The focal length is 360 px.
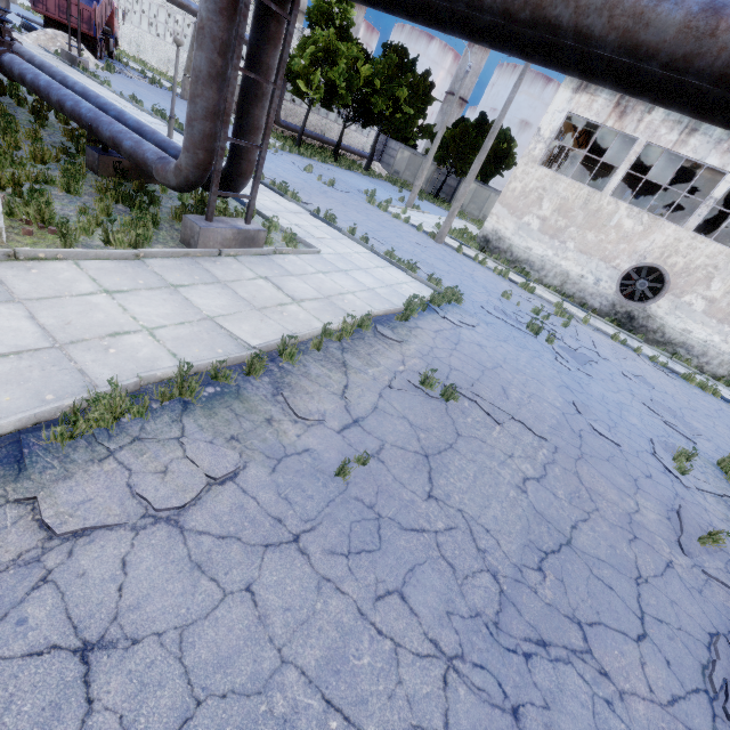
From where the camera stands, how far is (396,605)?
3.33 metres

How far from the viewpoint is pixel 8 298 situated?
4500mm

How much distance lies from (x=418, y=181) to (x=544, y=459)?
24412mm

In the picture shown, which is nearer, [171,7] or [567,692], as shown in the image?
[567,692]

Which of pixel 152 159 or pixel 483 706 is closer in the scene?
pixel 483 706

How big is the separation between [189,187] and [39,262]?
3238mm

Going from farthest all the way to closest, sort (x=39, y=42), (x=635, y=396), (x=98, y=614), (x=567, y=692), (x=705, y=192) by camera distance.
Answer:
(x=705, y=192)
(x=39, y=42)
(x=635, y=396)
(x=567, y=692)
(x=98, y=614)

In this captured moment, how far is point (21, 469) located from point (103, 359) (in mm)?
1590

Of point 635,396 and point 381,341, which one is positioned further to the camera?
point 635,396

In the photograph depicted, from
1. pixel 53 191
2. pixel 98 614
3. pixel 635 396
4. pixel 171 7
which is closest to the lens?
pixel 98 614

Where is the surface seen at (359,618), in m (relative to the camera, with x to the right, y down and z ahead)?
(-0.04, 2.17, 3.12)

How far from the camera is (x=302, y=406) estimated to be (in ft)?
16.1

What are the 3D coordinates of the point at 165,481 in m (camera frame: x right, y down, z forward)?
(-1.84, 1.08, 3.37)

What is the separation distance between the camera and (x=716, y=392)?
15.7 meters

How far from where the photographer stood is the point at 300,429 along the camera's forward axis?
4.64 metres

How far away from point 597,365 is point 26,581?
47.1 ft

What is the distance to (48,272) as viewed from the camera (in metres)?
5.20

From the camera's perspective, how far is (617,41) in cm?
354

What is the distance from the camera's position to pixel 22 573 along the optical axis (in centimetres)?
252

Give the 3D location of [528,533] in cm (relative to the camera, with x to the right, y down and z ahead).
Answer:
(212, 218, 473)

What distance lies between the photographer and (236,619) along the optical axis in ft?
9.11

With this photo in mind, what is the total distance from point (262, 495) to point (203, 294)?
4052mm

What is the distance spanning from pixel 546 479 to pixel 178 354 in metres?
5.84
